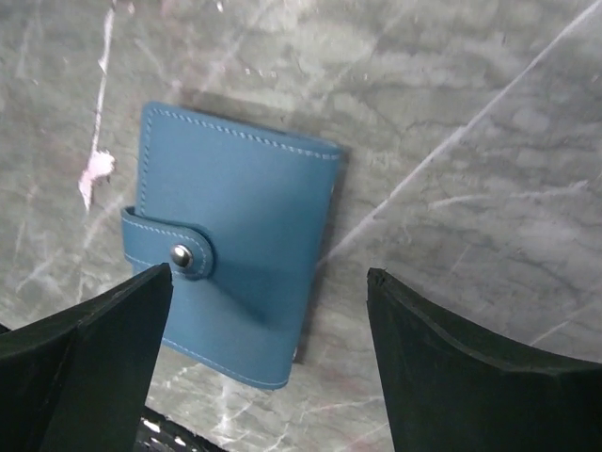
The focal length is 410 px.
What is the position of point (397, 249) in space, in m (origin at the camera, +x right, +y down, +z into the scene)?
(0.036, 0.009, 0.155)

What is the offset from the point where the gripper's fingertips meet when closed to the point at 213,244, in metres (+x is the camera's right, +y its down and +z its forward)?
(-0.020, -0.011, 0.004)

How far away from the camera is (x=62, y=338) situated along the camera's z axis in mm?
78

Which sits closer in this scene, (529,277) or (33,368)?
(33,368)

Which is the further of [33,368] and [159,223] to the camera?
[159,223]

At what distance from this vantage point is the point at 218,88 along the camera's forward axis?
15.1 cm

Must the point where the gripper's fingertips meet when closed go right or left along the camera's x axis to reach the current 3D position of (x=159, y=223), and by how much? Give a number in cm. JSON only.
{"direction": "left", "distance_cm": 4.2}

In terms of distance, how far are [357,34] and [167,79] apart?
74mm

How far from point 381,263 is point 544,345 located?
0.216ft

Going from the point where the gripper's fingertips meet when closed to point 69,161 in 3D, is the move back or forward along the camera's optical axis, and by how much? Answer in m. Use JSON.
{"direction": "forward", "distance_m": 0.032}

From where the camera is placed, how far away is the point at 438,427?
3.22 inches

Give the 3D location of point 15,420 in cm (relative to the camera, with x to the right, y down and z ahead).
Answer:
(-4.5, 3.1, 6.2)

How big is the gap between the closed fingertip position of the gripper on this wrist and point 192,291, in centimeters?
3.6

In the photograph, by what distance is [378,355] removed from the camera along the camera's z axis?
13.0 centimetres

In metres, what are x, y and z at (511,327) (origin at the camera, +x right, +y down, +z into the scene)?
(0.078, 0.037, 0.154)

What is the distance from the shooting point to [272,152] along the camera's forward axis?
137 mm

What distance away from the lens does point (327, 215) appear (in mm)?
157

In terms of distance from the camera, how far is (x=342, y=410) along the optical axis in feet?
0.62

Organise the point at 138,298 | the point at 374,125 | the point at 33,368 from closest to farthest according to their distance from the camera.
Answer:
the point at 33,368 < the point at 138,298 < the point at 374,125

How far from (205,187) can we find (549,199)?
0.381 ft

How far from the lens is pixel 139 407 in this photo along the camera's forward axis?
0.12 meters

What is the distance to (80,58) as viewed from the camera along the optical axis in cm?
16.1

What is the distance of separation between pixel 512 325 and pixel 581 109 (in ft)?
0.25

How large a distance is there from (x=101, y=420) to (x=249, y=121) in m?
0.11

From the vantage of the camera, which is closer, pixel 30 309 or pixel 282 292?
pixel 282 292

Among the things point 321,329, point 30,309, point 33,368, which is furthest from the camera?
point 30,309

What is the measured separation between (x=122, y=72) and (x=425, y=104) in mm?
116
